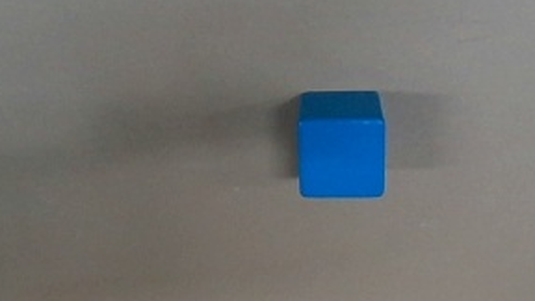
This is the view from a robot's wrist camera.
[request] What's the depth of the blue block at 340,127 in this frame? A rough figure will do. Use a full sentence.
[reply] In this image, the depth of the blue block at 340,127 is roughly 41 centimetres.
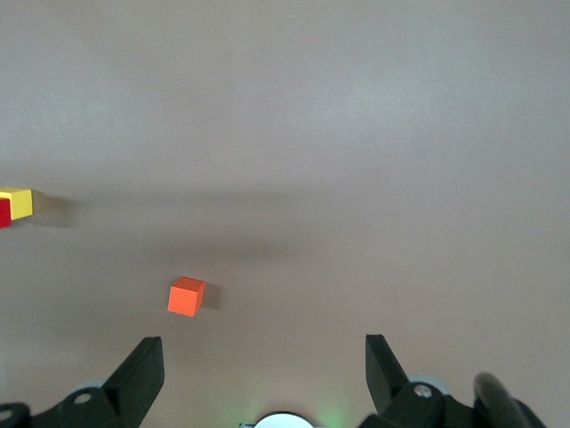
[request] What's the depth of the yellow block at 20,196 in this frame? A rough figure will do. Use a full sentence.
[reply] In this image, the depth of the yellow block at 20,196 is roughly 62 centimetres.
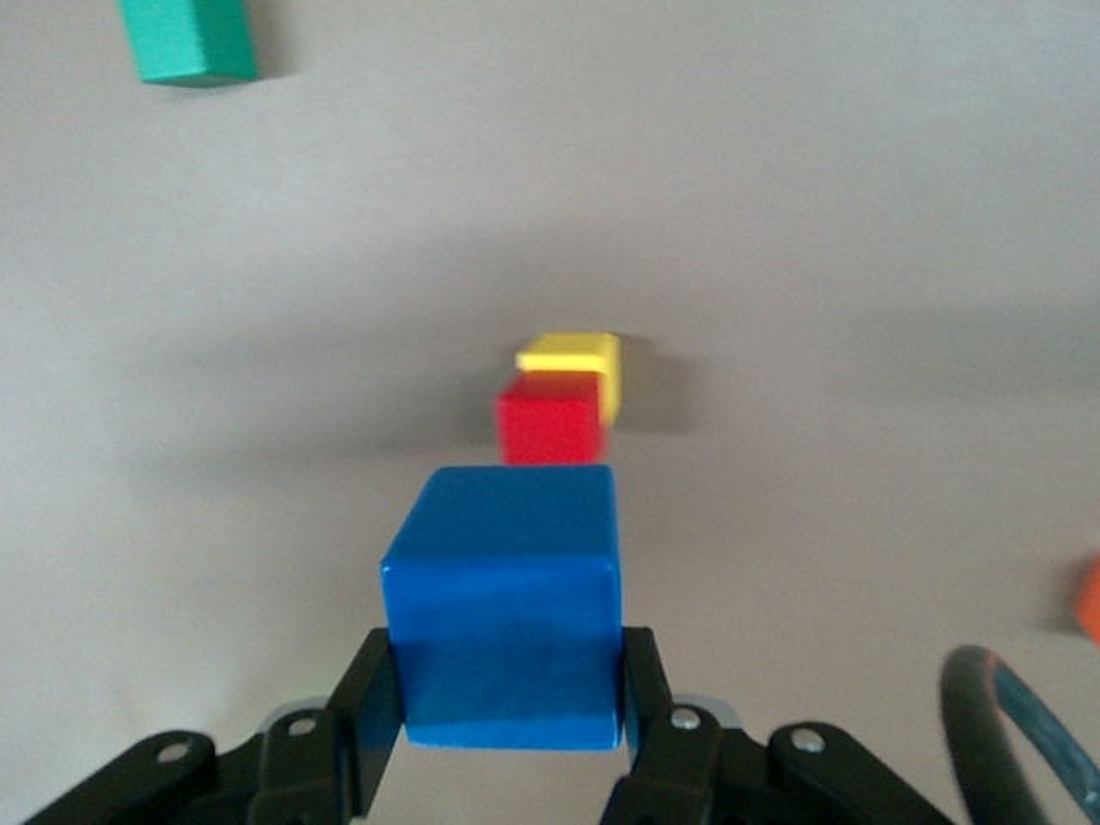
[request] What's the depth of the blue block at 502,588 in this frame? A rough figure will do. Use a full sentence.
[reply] In this image, the depth of the blue block at 502,588 is roughly 13 centimetres.
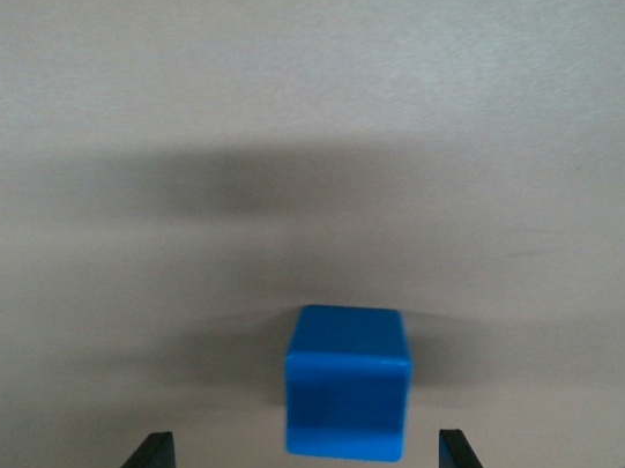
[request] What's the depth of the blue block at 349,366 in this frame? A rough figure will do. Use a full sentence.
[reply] In this image, the depth of the blue block at 349,366 is roughly 17 centimetres.
